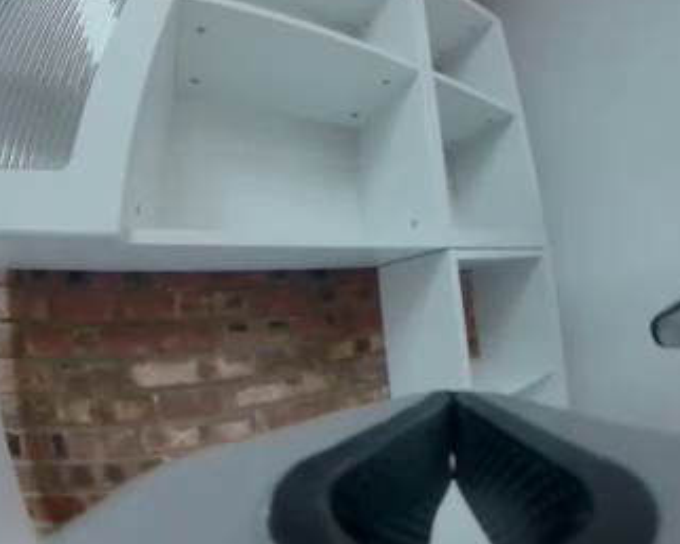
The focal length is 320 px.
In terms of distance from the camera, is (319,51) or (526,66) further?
(526,66)

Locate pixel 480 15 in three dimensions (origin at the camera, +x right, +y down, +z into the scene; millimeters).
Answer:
(322, -668, 613)

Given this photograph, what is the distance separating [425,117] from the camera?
1.581ft

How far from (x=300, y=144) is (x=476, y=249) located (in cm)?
41.5

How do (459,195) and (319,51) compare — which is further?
(459,195)

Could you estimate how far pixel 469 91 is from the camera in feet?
1.748

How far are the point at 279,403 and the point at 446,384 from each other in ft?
1.130

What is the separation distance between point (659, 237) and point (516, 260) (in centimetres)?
41.0

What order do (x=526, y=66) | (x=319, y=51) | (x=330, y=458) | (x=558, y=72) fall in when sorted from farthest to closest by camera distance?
(x=526, y=66)
(x=558, y=72)
(x=319, y=51)
(x=330, y=458)

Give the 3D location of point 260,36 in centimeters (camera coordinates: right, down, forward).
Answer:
(-13.8, -34.1, 41.7)

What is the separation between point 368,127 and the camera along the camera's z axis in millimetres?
654

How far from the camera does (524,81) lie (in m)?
0.866

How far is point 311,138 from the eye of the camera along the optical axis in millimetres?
658

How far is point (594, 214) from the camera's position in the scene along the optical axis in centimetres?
69.5

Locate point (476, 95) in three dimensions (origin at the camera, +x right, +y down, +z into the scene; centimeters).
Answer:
(25.9, -35.8, 54.1)

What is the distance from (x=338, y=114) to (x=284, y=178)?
0.590 ft

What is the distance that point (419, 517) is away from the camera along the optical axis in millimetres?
91

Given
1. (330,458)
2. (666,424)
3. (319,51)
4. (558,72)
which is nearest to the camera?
(330,458)

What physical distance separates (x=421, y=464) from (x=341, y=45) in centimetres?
53.8

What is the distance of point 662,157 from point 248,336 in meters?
1.064

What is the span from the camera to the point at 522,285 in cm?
62.2

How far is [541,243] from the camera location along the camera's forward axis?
0.571 meters

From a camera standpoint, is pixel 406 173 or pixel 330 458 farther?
pixel 406 173
